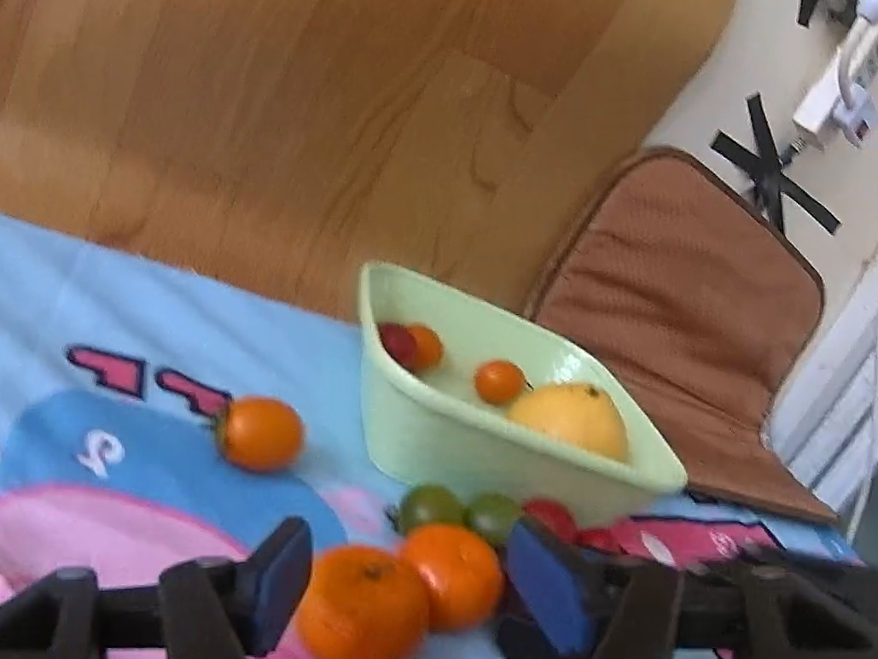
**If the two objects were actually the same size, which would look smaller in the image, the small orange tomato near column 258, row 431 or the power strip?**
the power strip

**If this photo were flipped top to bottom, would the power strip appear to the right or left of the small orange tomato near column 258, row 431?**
right

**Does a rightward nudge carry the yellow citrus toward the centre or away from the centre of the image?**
away from the centre

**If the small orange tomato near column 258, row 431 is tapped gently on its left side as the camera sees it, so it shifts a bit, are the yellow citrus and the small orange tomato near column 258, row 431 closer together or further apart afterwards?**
closer together

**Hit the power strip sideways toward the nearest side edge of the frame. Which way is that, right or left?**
right

